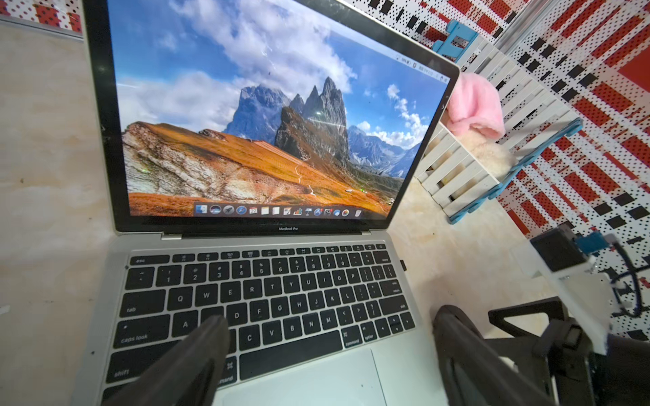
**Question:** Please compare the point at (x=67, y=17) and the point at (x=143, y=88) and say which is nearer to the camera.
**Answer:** the point at (x=143, y=88)

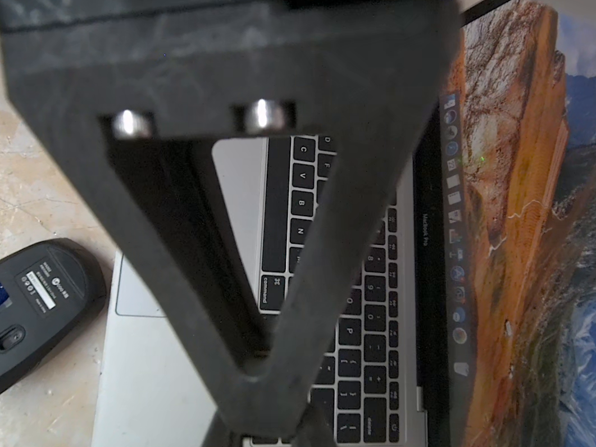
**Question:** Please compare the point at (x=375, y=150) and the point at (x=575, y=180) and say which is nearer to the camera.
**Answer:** the point at (x=375, y=150)

